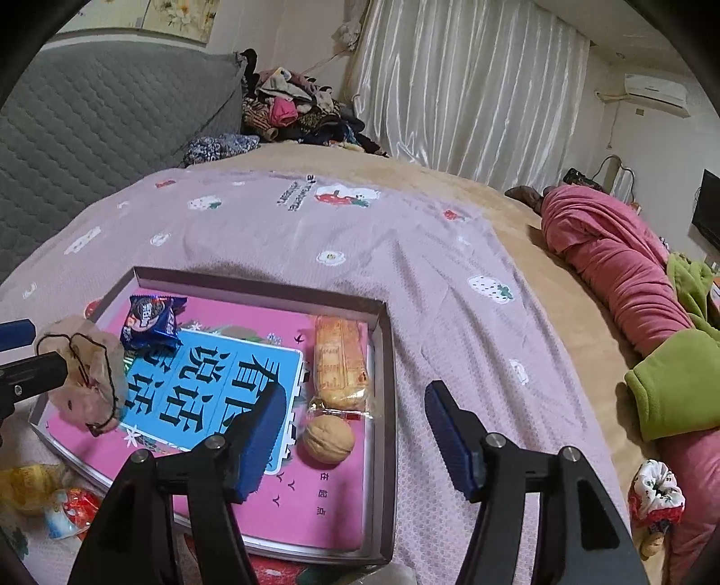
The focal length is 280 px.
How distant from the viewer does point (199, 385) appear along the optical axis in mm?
196

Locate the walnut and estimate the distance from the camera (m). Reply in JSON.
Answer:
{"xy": [328, 439], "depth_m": 0.162}

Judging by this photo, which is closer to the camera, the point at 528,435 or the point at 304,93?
the point at 528,435

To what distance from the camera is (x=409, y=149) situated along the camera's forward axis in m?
1.983

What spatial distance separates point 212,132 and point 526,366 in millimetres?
1432

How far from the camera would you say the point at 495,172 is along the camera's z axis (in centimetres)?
210.4

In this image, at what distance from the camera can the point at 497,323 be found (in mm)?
316

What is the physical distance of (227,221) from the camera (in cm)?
39.5

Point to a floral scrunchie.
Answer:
(654,495)

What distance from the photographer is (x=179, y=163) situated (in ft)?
2.620

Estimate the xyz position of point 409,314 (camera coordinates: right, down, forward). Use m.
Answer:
(0.057, 0.000, 0.300)

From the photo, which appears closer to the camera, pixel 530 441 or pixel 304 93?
pixel 530 441

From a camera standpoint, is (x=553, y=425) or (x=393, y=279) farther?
(x=393, y=279)

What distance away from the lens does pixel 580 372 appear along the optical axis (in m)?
0.284

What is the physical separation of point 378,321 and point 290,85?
1839 millimetres

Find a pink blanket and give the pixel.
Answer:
(617, 266)

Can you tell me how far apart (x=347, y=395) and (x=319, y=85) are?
8.352 ft

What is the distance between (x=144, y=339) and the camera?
0.640ft

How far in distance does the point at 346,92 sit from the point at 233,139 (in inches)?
57.50

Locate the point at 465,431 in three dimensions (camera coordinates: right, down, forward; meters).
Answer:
(0.035, 0.038, 0.079)
